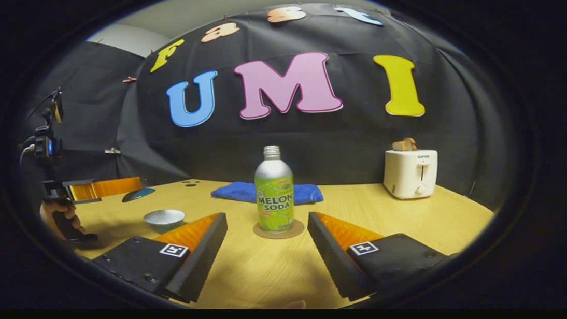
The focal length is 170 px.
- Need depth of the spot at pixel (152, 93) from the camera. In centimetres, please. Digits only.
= 63.0
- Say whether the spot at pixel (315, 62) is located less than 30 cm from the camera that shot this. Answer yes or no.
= No
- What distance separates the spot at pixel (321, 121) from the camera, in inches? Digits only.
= 22.3
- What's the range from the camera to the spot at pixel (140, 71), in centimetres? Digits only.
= 59.8
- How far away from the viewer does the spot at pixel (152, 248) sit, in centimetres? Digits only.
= 6.1
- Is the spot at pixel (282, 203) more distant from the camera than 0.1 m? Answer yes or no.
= Yes
